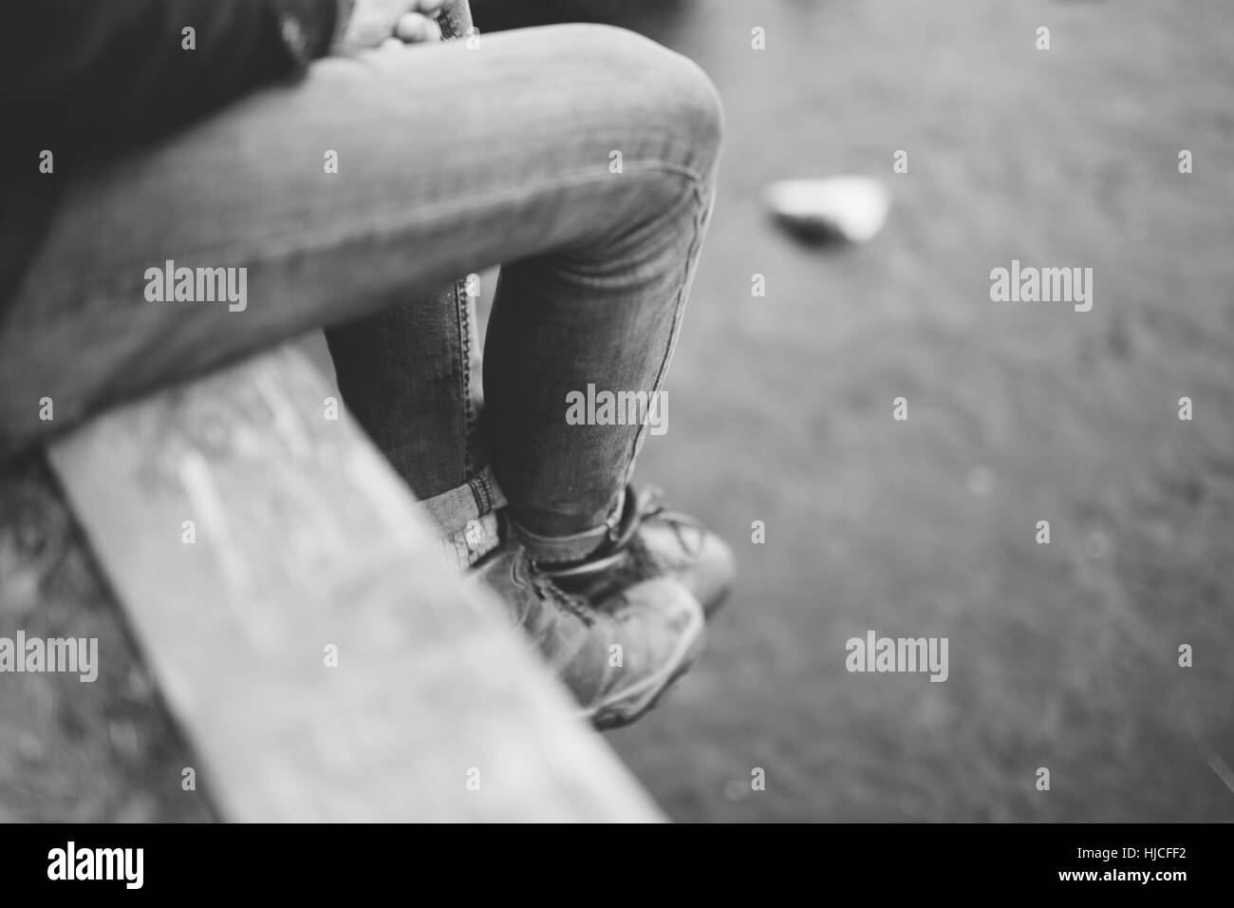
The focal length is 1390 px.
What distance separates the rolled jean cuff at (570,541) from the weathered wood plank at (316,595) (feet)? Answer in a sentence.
It's about 1.7ft.

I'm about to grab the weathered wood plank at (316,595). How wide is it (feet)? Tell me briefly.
0.7ft wide.

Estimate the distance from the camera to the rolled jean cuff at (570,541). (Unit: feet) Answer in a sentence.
The camera is 4.9ft from the rolled jean cuff at (570,541).

